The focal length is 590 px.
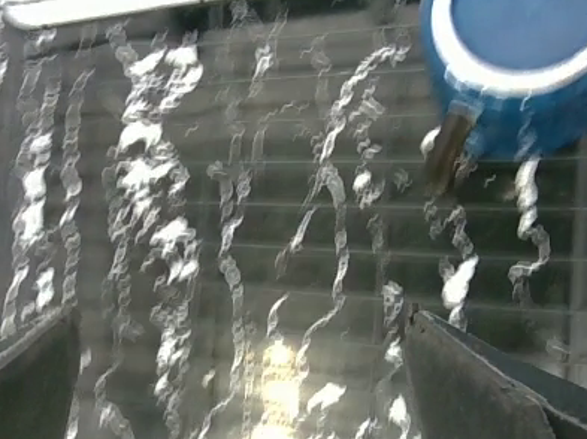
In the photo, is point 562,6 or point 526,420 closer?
point 526,420

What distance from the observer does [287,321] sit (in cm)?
36.8

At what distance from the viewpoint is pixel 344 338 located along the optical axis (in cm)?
35.6

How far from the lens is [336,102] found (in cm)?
37.8

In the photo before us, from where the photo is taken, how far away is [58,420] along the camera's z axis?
0.127 m

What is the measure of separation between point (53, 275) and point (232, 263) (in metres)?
0.150

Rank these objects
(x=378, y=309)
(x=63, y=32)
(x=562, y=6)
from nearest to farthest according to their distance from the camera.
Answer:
(x=562, y=6) → (x=378, y=309) → (x=63, y=32)

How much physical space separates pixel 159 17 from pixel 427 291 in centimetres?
26.9

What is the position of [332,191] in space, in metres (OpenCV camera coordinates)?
(0.024, -0.017, 0.371)

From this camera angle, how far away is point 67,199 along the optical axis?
0.436 m

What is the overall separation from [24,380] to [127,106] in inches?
13.72

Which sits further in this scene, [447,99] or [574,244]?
[574,244]

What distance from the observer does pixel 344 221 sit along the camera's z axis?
0.366m

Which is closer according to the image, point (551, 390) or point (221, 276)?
point (551, 390)

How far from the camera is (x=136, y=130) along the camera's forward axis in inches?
16.68

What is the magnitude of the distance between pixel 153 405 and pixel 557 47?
1.041ft

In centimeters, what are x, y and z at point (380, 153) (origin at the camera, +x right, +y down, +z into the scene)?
(5.2, -4.0, 36.4)

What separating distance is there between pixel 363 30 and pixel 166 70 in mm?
143

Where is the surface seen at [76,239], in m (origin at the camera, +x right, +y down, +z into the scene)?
(-0.163, 0.015, 0.429)

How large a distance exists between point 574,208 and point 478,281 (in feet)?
0.206

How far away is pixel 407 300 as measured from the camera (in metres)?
0.348

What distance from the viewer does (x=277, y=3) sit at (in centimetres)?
40.0

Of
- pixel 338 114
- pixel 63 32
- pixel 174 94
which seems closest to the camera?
pixel 338 114
